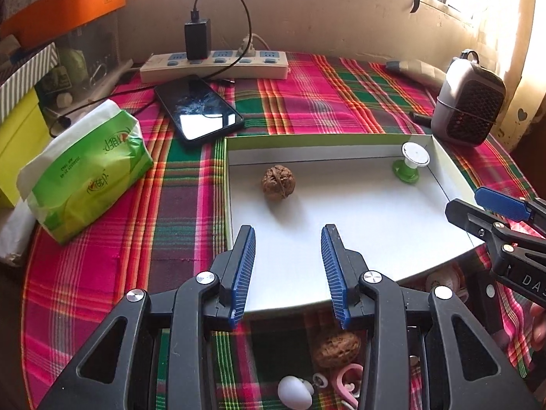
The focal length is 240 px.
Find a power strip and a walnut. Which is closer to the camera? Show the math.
Power strip: at (269, 63), depth ≈ 35.5 cm
Walnut: at (278, 181), depth ≈ 19.0 cm
Comparison: 19.0 < 35.5
Answer: walnut
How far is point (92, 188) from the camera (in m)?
0.15
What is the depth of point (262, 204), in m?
0.20
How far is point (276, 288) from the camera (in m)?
0.15
